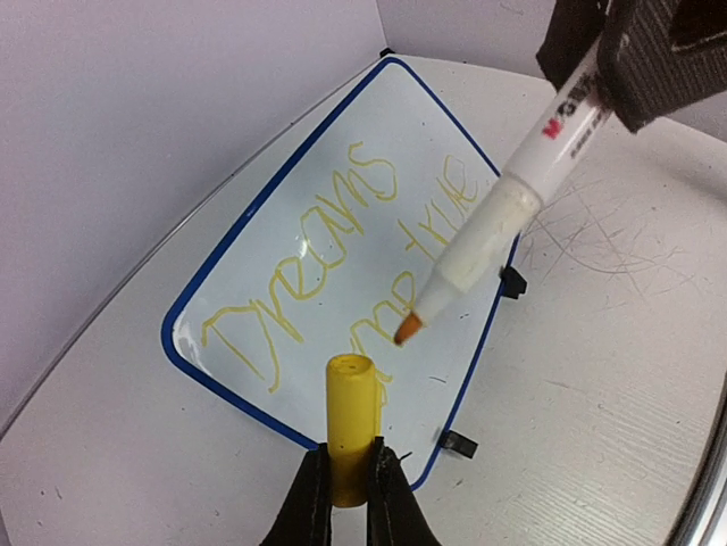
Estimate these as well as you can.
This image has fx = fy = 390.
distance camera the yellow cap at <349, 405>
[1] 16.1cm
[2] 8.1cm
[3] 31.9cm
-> [2] 8.1cm
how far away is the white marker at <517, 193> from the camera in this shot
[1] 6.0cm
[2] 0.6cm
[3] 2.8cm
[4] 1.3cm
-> [1] 6.0cm
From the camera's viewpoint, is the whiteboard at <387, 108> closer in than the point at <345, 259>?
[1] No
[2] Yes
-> [1] No
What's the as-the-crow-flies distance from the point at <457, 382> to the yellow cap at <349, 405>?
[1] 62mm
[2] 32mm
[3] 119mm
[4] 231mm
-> [4] 231mm
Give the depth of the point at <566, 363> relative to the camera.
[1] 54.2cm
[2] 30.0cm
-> [2] 30.0cm
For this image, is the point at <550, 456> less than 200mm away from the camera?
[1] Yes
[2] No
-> [2] No
